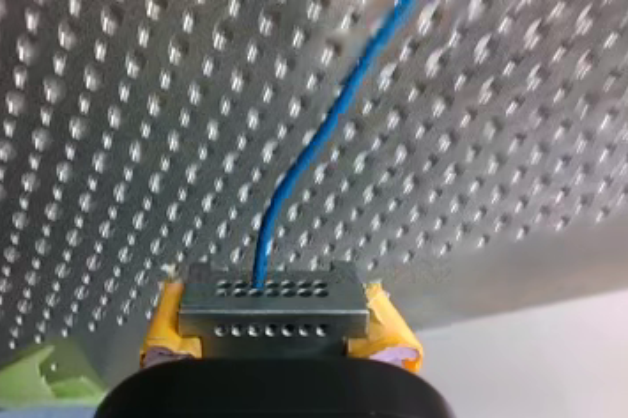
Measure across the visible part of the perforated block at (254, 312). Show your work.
Real size ≈ 4.0 cm
Opposite edges: (178, 316), (364, 307)
Size in the image = √((364 - 178)² + (316 - 307)²) = 186 px
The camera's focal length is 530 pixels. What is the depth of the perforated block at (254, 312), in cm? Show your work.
Distance = focal length · real size / size in the image = 530 · 4.0 / 186 = 11.4 cm
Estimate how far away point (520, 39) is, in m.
0.218
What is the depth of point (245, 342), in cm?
11.6
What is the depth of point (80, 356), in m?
0.365
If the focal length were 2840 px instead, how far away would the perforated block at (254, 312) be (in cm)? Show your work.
Distance = focal length · real size / size in the image = 2840 · 4.0 / 186 = 61.1 cm
